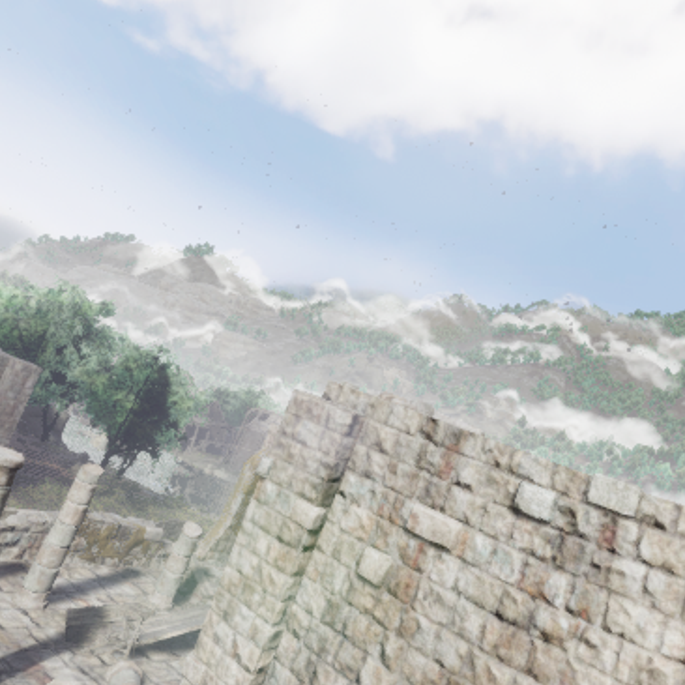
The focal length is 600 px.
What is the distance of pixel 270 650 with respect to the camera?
28.6ft

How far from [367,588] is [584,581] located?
293 cm

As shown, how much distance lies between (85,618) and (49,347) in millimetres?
27093

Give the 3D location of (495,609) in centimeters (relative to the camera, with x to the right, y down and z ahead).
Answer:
(188, 328, 723)

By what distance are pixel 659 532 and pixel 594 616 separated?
1.20m

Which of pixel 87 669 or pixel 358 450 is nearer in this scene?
pixel 358 450

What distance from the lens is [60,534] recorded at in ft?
46.1

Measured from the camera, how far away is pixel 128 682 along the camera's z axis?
11.4 meters

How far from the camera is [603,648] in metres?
6.45

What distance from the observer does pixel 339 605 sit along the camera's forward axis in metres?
8.42

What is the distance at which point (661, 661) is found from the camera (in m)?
6.11

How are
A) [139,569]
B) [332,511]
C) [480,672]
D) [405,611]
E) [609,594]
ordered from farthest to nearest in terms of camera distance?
[139,569]
[332,511]
[405,611]
[480,672]
[609,594]

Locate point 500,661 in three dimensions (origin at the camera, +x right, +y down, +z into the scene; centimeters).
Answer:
(189, 380, 699)

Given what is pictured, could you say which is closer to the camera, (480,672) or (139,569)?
(480,672)

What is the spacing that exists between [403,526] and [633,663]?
10.3 ft

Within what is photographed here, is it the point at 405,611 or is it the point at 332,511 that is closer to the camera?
the point at 405,611

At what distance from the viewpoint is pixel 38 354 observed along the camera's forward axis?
123 ft

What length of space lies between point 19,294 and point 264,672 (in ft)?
149

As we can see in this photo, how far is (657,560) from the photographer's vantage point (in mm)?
6433

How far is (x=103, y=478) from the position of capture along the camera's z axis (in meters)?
40.2

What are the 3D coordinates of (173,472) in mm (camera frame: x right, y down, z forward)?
(-21527, 16957, 77890)

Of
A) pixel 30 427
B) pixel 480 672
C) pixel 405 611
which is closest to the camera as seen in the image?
pixel 480 672

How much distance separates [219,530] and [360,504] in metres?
14.1
